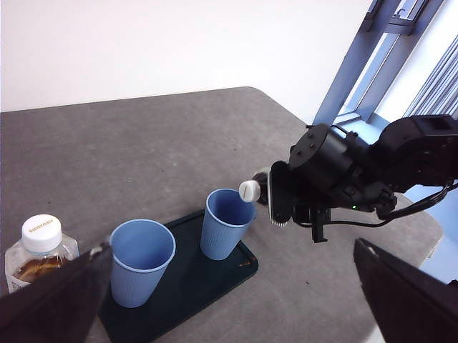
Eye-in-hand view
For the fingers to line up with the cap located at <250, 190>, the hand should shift 0.8 in to the right.
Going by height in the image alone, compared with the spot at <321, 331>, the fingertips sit higher.
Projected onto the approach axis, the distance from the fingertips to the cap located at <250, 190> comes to 11.8 in.
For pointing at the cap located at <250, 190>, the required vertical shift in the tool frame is down.
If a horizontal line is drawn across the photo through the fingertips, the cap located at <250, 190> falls above it.
